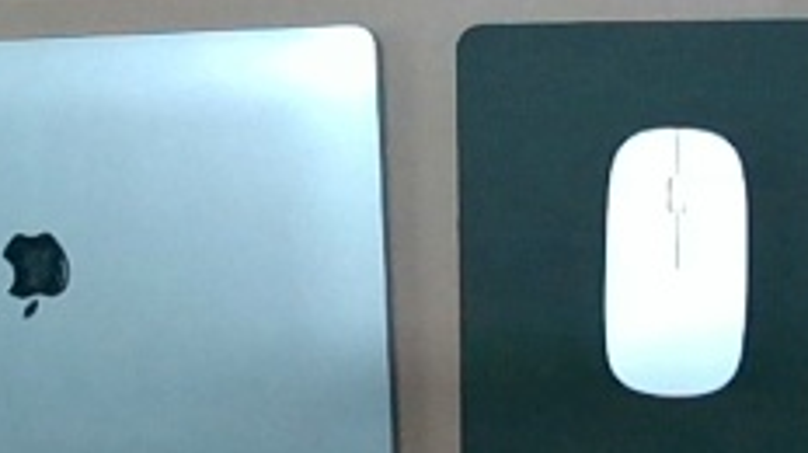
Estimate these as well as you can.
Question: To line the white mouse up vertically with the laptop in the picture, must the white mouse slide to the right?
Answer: no

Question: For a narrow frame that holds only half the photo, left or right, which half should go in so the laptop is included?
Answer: left

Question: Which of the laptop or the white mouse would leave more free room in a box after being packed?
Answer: the white mouse

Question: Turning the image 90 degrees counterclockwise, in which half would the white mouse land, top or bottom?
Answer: top

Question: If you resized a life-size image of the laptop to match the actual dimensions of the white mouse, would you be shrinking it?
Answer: yes

